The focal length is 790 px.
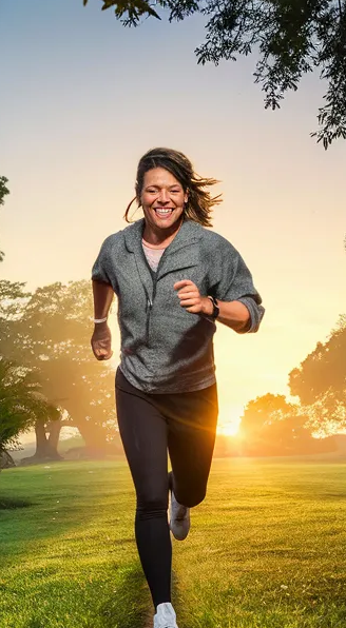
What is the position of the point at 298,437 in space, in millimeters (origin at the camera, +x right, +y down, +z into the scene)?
(12118, 12055, 77120)

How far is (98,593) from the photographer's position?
18.2 feet

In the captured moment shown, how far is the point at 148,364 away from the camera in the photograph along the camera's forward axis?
449 centimetres

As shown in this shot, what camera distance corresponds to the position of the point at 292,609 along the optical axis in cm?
505

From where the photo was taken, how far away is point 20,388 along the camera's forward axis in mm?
17713

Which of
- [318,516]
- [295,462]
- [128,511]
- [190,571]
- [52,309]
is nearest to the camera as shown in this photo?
[190,571]

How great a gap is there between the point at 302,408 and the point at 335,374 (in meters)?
13.1

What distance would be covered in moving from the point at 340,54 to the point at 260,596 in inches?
200

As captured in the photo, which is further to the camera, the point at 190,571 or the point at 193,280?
the point at 190,571

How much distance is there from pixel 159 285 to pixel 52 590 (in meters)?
2.78

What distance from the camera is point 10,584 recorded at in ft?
22.0

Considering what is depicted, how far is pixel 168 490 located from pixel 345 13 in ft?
14.4

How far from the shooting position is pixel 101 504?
17.0 metres

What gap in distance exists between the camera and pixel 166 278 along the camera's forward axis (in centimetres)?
457

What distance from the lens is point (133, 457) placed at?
4468 mm

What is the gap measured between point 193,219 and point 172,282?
587mm

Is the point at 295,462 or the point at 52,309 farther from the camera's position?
the point at 52,309

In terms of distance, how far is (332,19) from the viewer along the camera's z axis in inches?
288

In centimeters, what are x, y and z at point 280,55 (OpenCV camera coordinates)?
(108, -263, 806)

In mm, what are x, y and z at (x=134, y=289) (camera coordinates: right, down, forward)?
(-225, -143, 4590)

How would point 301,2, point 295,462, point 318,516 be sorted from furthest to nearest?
point 295,462
point 318,516
point 301,2

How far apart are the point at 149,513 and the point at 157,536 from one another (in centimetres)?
14

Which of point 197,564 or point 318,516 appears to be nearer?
point 197,564
